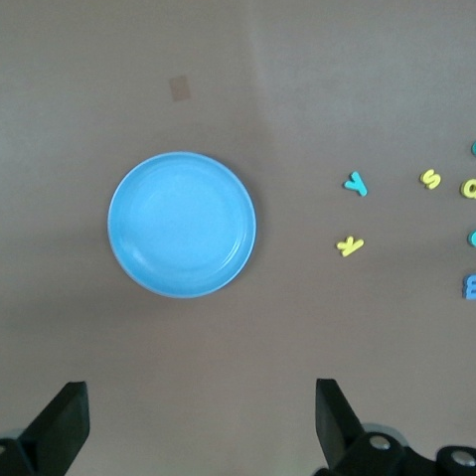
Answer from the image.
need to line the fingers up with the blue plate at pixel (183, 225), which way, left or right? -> Left
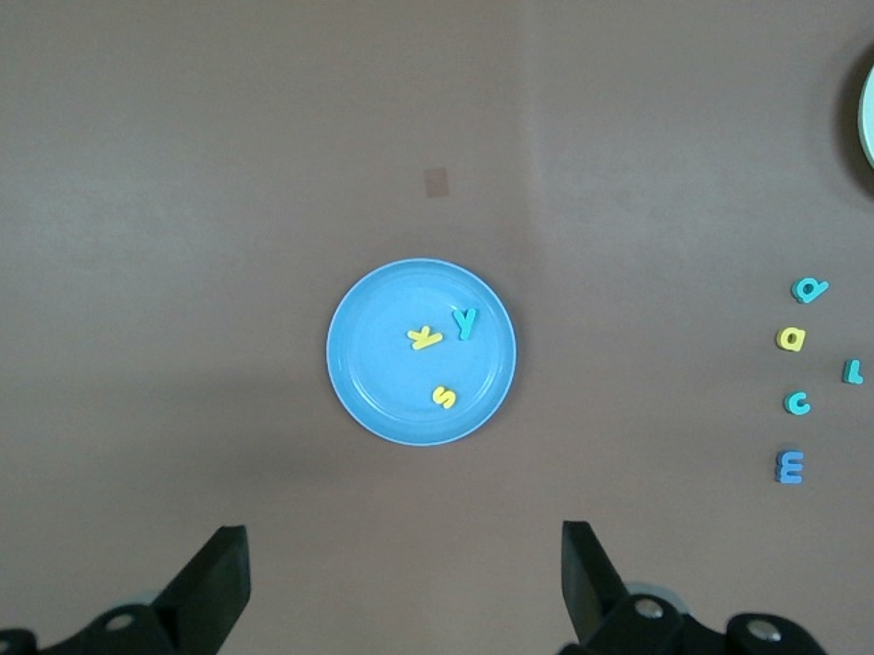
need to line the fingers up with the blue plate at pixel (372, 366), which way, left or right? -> Left
